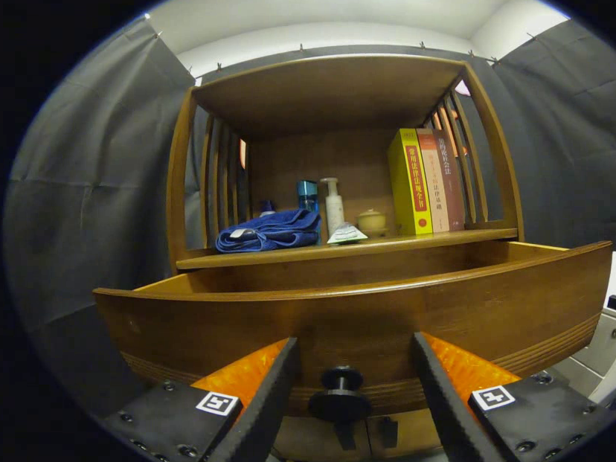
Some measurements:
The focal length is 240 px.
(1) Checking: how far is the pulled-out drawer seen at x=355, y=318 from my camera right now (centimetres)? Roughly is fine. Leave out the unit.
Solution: 14
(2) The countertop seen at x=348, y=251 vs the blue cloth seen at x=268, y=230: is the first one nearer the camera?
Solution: Yes.
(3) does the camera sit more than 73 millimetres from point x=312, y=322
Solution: Yes.
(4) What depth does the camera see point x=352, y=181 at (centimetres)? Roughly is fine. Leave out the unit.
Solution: 69
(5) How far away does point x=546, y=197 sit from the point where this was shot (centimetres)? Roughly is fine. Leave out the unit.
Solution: 76
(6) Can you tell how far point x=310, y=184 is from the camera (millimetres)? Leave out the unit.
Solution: 664
